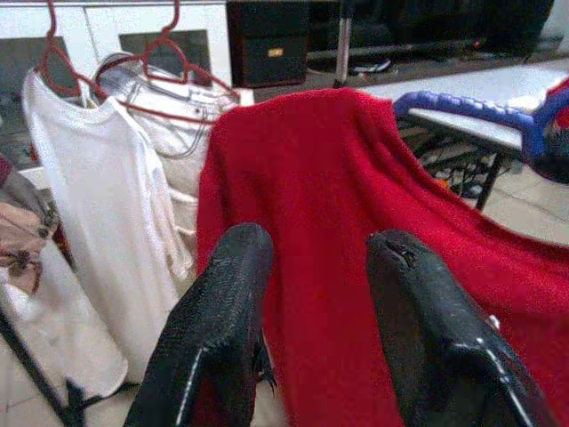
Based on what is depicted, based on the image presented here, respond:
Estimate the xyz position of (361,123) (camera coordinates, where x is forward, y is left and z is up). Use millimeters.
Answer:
(182, -37, 46)

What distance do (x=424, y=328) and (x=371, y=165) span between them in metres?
0.135

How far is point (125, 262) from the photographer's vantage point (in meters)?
0.586

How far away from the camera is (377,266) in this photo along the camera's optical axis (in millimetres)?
89

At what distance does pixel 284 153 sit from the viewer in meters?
0.205

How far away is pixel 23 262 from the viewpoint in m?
0.416

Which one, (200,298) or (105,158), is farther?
(105,158)

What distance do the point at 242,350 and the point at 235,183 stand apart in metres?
0.166

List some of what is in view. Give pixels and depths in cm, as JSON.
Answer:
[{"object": "red shirt", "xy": [356, 178], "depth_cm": 19.2}, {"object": "white garments", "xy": [98, 205], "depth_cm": 55.3}]

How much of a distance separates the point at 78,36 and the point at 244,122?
0.804m

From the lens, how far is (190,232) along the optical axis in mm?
522

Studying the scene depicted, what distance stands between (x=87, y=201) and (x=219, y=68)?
1.936ft

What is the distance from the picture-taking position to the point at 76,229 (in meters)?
0.633

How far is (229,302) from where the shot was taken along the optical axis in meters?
0.065

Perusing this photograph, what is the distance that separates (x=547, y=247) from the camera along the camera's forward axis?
6.74 inches

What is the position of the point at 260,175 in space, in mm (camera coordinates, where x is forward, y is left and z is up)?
(213, 16, 22)

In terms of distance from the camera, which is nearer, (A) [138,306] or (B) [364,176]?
(B) [364,176]

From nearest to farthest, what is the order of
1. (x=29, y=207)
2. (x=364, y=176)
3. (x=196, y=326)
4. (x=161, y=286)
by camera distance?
(x=196, y=326) < (x=364, y=176) < (x=29, y=207) < (x=161, y=286)
